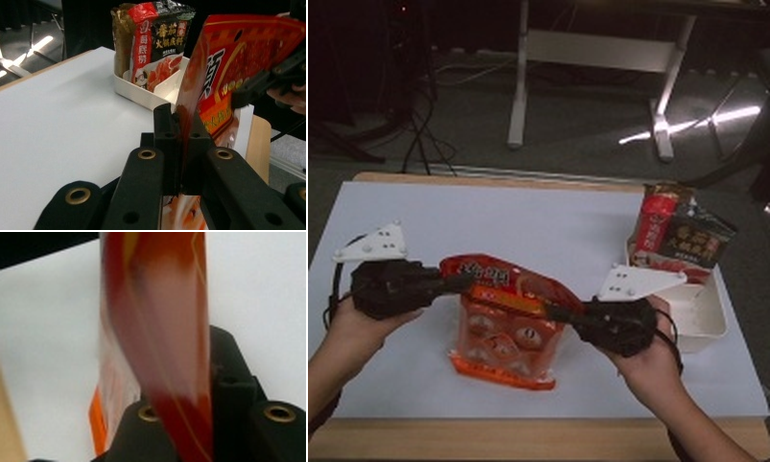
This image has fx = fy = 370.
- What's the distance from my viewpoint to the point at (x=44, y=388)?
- 35.4 cm.
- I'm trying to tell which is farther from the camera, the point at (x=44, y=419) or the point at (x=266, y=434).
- The point at (x=44, y=419).
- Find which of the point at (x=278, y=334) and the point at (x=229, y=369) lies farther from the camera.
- The point at (x=278, y=334).
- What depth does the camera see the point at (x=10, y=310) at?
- 44.0 cm.
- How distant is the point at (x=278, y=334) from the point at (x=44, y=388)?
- 23.8 cm.
